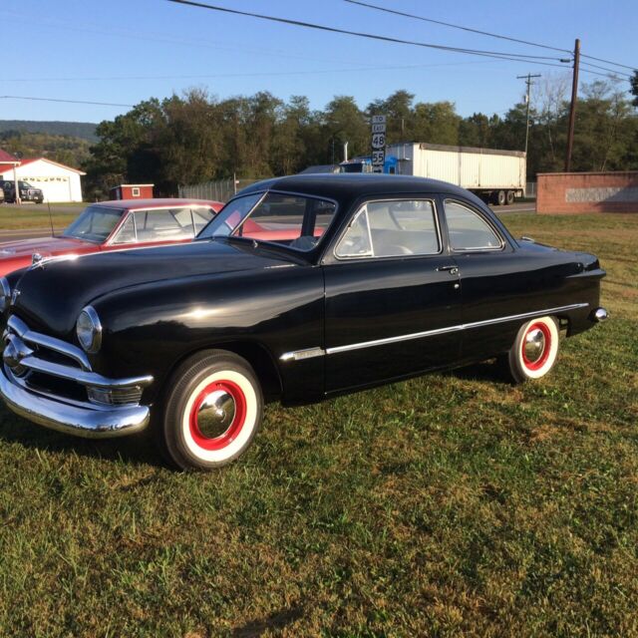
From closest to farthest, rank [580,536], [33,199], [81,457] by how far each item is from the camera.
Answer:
1. [580,536]
2. [81,457]
3. [33,199]

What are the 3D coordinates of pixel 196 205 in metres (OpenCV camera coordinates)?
(-1.59, -1.48, 8.01)

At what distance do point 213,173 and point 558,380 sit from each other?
5091 cm

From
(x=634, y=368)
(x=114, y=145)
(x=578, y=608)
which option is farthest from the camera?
(x=114, y=145)

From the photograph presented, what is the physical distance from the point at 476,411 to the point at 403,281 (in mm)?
1122

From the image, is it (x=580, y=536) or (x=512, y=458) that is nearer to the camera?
(x=580, y=536)

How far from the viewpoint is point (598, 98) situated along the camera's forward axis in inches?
2427

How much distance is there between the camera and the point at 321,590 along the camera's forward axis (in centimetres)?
242

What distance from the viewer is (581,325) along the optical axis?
5191 mm

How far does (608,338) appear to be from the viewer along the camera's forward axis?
6.31 meters

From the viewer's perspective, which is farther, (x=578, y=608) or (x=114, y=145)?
(x=114, y=145)

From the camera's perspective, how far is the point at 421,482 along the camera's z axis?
3.28 meters

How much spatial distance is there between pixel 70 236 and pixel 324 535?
242 inches

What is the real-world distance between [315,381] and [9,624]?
6.43ft

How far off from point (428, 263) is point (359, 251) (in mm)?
522

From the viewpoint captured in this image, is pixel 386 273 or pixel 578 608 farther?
pixel 386 273

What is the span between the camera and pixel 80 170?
73.1m

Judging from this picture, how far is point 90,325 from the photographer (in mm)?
3061

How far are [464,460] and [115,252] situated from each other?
254 cm

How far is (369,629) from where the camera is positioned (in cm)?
222

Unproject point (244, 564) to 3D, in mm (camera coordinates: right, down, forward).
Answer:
(-311, 1030, 2574)

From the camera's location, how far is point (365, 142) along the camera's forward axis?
243 feet

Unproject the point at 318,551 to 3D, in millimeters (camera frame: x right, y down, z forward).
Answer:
(-2, 1016, 2682)
